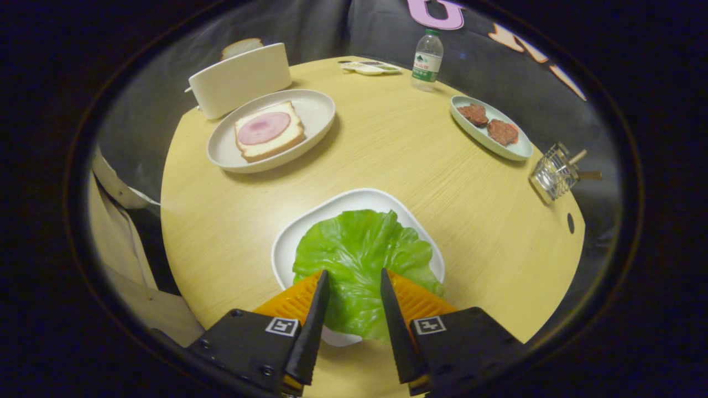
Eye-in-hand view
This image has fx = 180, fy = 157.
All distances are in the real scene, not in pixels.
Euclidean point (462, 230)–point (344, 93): 38.7 cm
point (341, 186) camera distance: 20.9 cm
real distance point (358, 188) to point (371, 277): 11.6 cm
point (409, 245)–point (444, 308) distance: 7.7 cm
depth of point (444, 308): 8.2 cm
